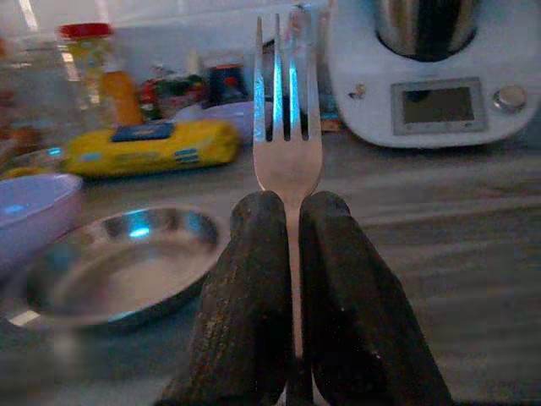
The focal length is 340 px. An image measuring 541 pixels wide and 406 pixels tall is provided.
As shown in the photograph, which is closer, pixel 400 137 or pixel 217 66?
pixel 400 137

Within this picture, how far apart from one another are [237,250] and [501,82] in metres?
0.491

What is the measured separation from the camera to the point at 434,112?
443mm

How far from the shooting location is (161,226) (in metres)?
0.316

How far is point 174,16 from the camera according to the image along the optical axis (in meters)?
0.670

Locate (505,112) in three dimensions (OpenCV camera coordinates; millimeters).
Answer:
(294, -105, 419)

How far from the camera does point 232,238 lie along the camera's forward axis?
0.078 m

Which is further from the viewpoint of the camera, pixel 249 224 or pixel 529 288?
pixel 529 288

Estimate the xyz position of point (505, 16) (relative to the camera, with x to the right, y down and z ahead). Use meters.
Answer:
(0.304, -0.231, 0.436)

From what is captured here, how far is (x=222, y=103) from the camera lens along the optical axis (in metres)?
0.688

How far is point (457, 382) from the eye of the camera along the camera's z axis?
16.2 cm

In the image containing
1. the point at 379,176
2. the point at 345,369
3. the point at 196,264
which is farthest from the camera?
the point at 379,176

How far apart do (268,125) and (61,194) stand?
30.2 centimetres

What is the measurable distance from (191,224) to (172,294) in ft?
0.290

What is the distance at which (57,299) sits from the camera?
0.813ft

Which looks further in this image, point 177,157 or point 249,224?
point 177,157

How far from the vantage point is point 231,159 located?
51.4 cm

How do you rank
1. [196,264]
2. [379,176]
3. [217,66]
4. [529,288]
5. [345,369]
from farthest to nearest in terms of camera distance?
[217,66]
[379,176]
[196,264]
[529,288]
[345,369]

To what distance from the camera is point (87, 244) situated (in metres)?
0.306

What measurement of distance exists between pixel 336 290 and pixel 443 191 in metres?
0.333

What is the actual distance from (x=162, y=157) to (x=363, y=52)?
1.065 ft

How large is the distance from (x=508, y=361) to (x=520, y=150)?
0.354m

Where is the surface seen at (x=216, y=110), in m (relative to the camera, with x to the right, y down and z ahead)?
(-0.097, -0.168, 0.659)
